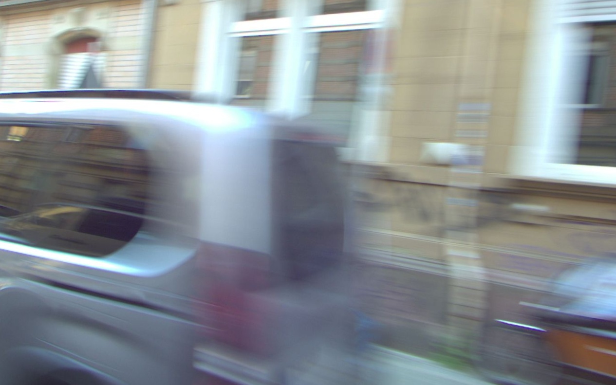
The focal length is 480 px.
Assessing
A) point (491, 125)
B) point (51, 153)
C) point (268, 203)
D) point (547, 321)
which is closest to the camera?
point (268, 203)

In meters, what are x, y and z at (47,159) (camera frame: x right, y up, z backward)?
(-1.05, 0.13, -1.84)

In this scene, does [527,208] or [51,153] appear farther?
[527,208]

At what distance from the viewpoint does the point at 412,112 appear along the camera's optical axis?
16.4 ft

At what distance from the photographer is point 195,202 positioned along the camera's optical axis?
1420 millimetres

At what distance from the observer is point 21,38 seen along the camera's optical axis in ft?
26.0

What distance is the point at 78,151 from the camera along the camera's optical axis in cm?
169

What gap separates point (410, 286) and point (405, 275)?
4.5 inches

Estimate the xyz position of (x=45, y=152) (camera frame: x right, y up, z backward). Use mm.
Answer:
(-1060, 157, -1836)

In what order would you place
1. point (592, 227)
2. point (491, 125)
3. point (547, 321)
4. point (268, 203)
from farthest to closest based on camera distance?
point (491, 125)
point (592, 227)
point (547, 321)
point (268, 203)

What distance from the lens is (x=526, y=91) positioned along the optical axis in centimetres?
474

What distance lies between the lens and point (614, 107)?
367 inches

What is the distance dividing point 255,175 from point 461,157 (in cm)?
360

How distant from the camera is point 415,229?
491cm

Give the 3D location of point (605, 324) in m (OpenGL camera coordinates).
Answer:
(2.12, -0.91, -3.73)

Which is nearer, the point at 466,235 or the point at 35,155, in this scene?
the point at 35,155

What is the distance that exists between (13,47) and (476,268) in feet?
26.9

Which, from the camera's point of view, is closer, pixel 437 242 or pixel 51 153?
pixel 51 153

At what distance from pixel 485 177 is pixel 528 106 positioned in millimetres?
728

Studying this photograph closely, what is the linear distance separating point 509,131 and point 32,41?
753cm

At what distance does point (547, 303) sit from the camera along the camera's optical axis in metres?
4.45

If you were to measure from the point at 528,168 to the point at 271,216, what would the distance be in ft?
12.2

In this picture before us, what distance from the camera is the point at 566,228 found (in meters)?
4.55
